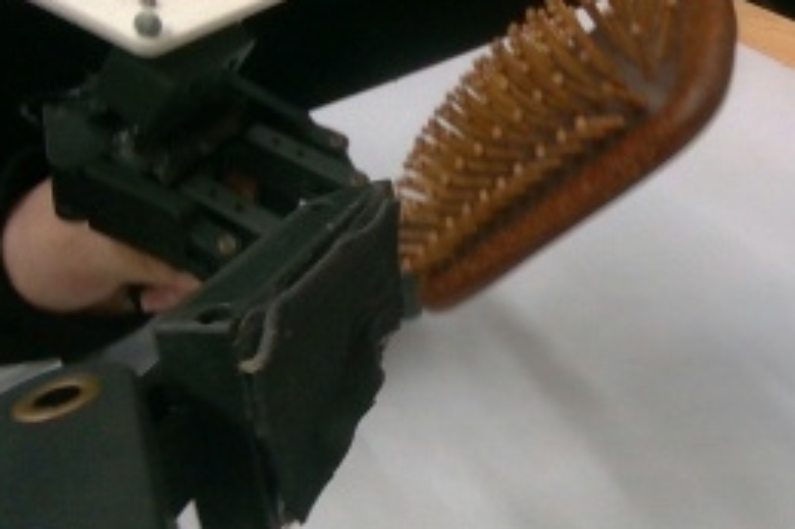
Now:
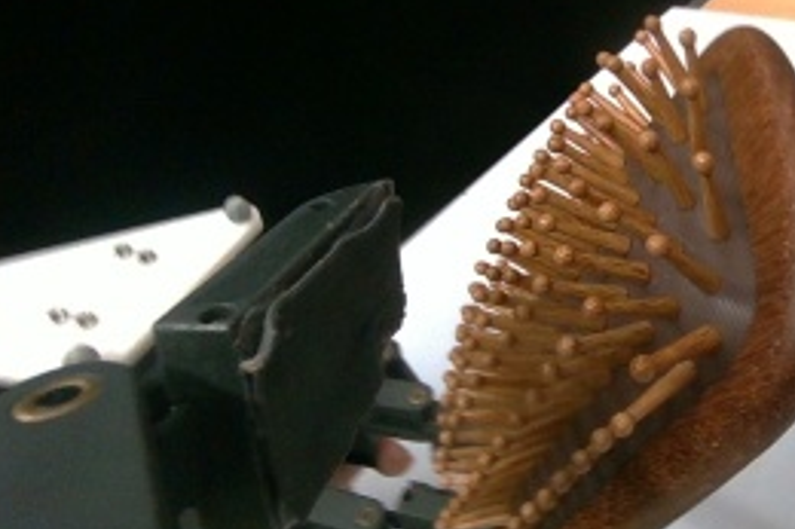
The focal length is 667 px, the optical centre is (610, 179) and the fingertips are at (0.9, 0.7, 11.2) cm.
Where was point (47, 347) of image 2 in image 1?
[117, 9]
